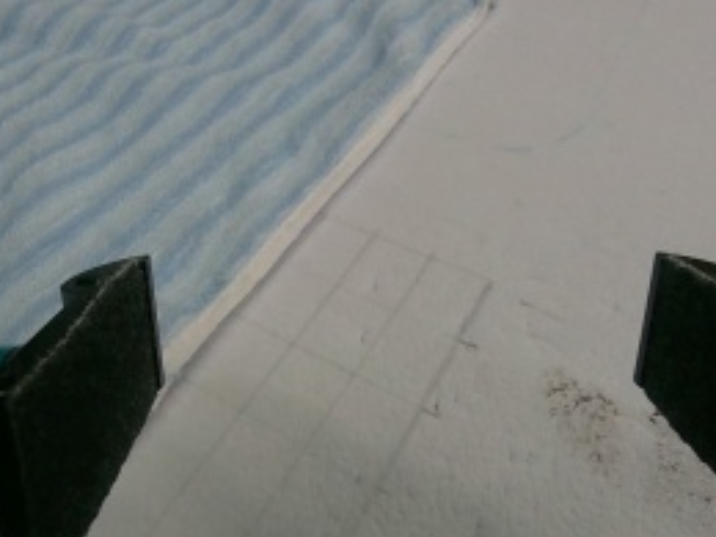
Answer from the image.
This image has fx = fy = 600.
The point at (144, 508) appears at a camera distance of 13.6 centimeters.
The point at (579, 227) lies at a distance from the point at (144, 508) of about 15.1 centimeters.
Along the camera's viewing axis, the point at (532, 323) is 17.0 centimeters out.
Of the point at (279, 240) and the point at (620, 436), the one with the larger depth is the point at (279, 240).
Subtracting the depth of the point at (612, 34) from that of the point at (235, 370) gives -11.6 centimeters.
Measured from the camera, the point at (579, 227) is 19.5 centimeters away.
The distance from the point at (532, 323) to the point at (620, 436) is 3.7 centimeters.
